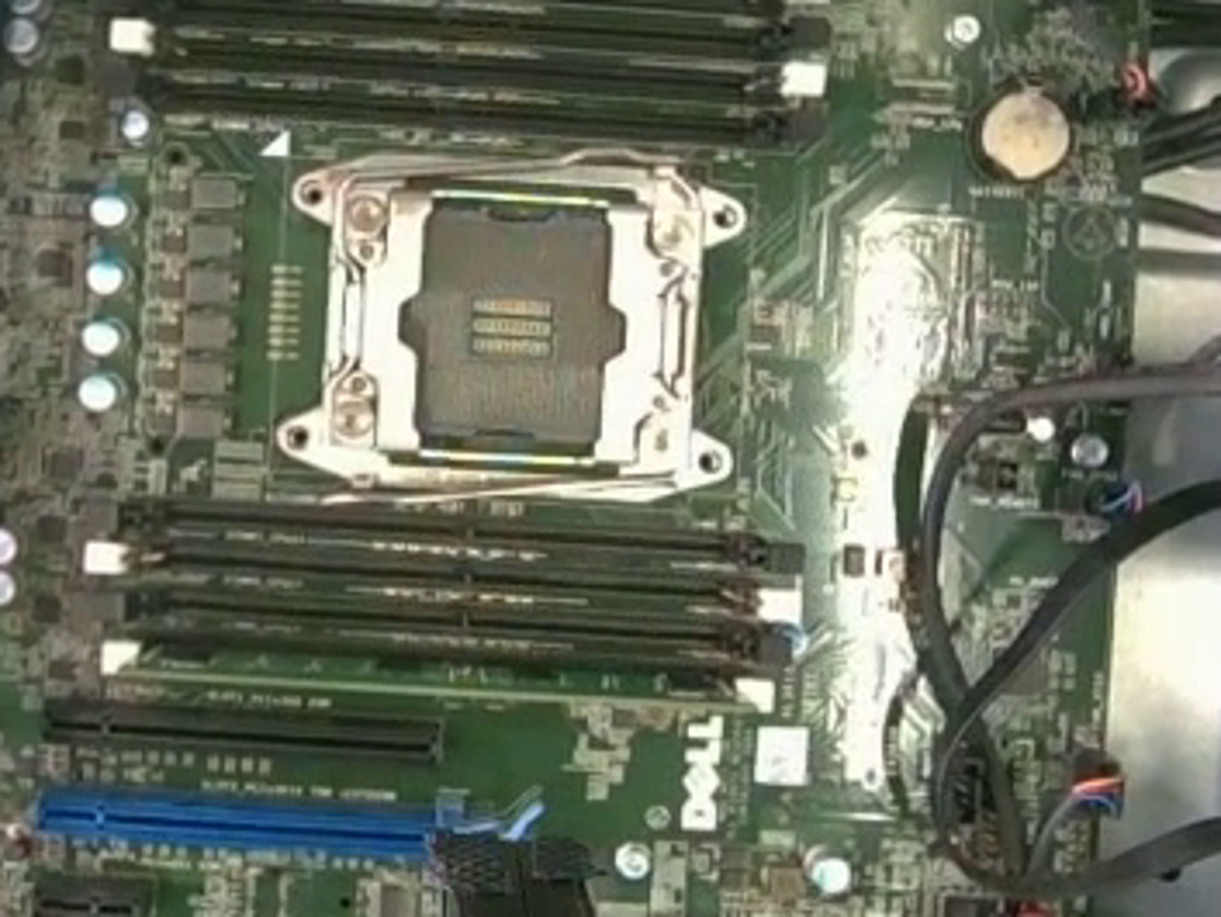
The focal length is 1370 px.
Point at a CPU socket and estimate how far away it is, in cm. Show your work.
Pixel: (513, 302)
Endpoints: (326, 313), (695, 332)
Apparent span = √((695 - 326)² + (332 - 313)²) = 369 px
Actual span ≈ 8.5 cm
Depth = focal length × actual span / apparent span = 1370 × 8.5 / 369 = 31.6 cm
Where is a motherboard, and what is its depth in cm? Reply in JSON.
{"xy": [375, 347], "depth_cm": 31.2}
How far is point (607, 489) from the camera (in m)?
0.316
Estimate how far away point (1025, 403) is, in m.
0.305
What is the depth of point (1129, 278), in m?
0.317
